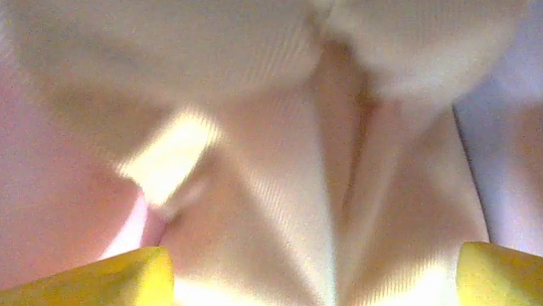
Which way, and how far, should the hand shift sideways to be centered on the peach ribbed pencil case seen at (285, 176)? Roughly 0.7 cm left.
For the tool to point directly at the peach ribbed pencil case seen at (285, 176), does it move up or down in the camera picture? Up from the camera's view.
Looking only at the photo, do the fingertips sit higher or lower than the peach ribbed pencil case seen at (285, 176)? The fingertips are lower in the photo.
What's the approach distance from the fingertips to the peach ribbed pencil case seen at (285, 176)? 1.5 cm from the fingertips.
